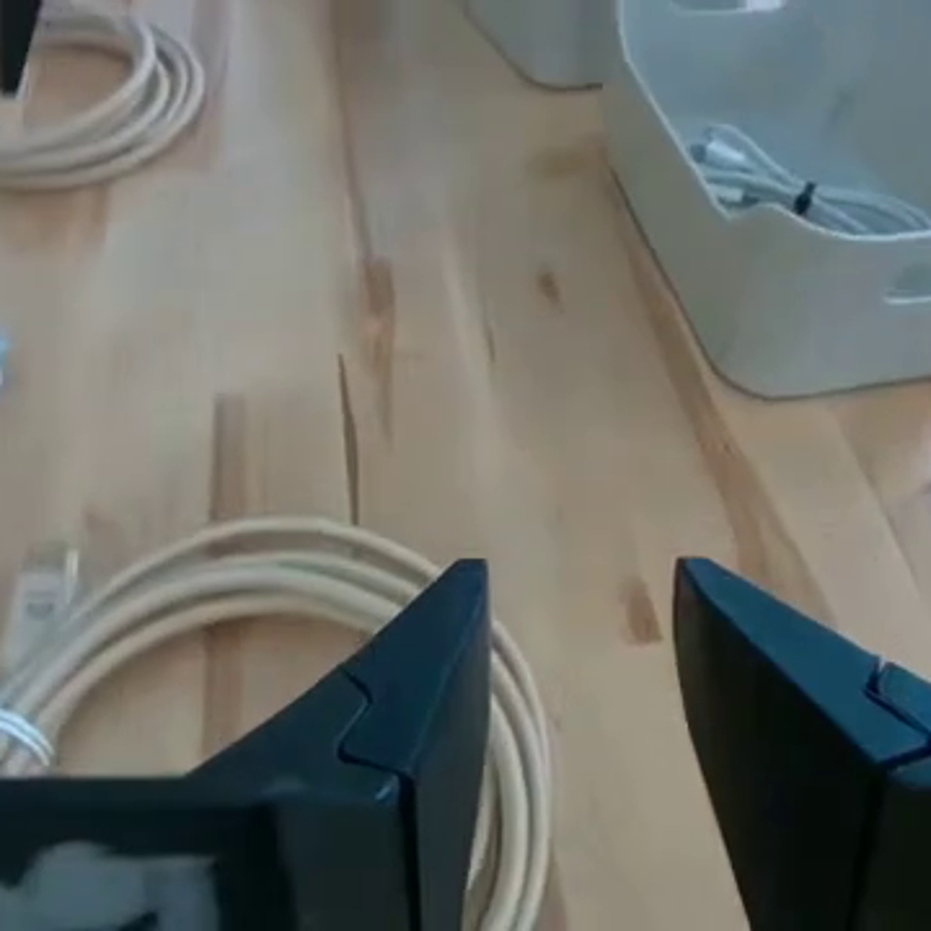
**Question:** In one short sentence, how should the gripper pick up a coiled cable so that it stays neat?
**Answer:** Grip the bundled loops together and lift gently so they don't unravel.

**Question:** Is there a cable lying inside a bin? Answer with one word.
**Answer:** Yes

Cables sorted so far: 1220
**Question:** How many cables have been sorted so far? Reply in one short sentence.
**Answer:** So far, 1220 cables have been sorted.

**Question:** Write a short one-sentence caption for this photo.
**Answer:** A dark gripper hovers over a wooden surface with coiled cables and pale bins.

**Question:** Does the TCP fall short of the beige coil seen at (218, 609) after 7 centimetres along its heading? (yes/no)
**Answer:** Yes

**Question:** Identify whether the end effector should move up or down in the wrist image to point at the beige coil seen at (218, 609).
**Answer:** Down

